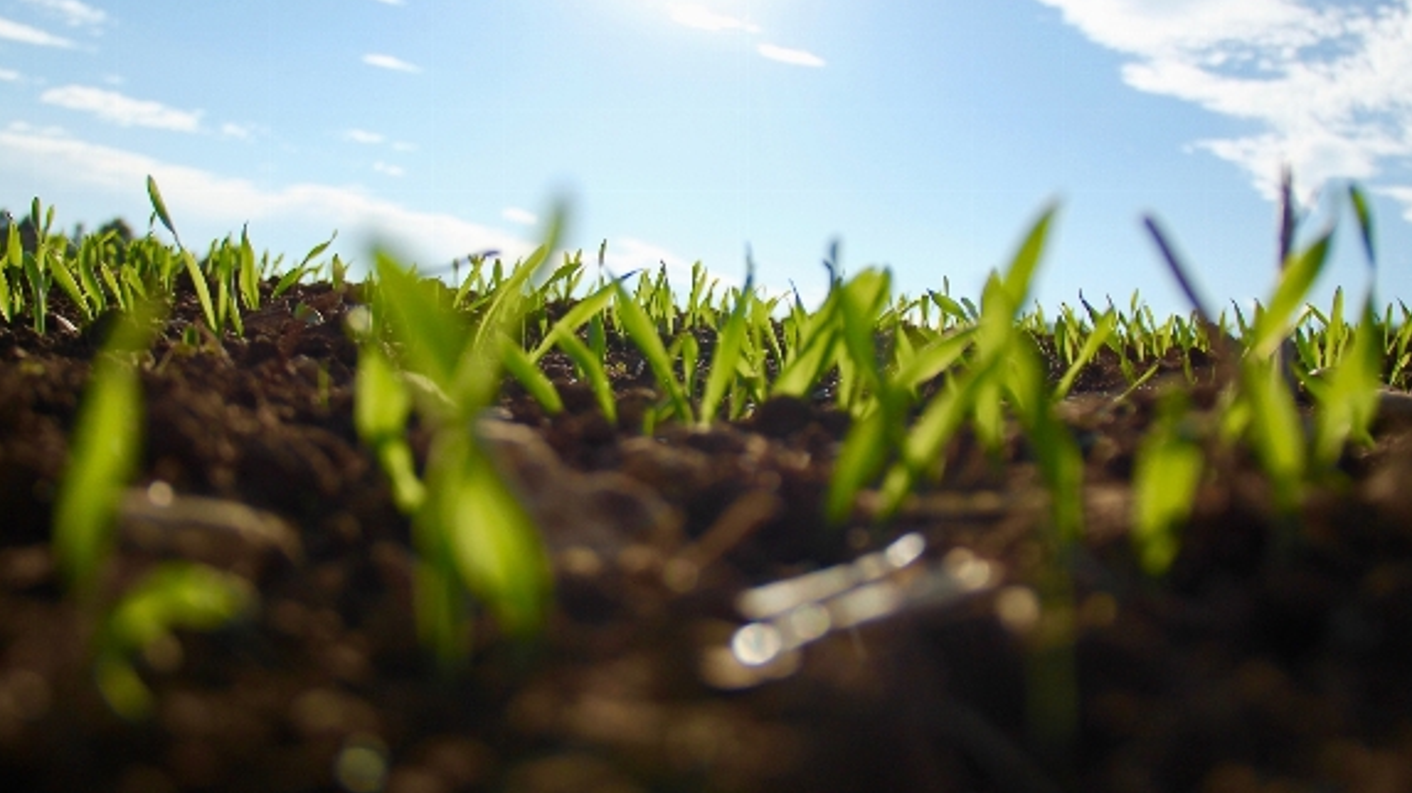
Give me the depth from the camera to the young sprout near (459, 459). 216 mm
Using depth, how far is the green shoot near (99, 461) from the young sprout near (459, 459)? 56 mm
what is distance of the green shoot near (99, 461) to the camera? 218 mm
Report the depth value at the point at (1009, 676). 230 mm
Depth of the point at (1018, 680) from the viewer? 229 mm
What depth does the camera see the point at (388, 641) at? 234 mm
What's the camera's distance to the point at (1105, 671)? 230 mm
